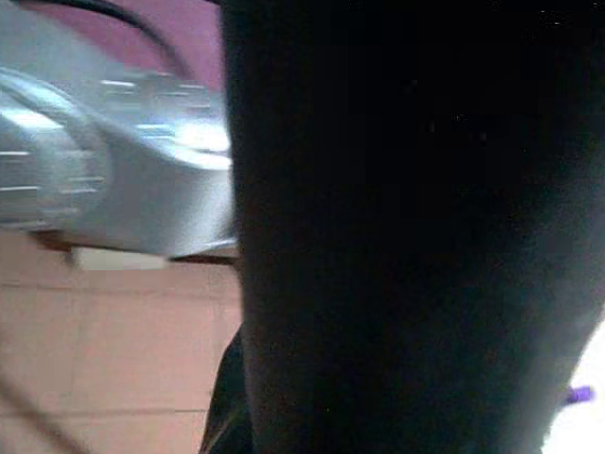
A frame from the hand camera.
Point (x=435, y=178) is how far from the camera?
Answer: Roughly 4.5 centimetres
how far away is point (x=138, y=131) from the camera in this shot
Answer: Roughly 15.1 centimetres
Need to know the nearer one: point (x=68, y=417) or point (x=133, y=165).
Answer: Point (x=133, y=165)
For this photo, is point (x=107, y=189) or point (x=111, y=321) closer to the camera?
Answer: Point (x=107, y=189)
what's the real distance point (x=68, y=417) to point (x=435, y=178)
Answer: Roughly 95.8 centimetres
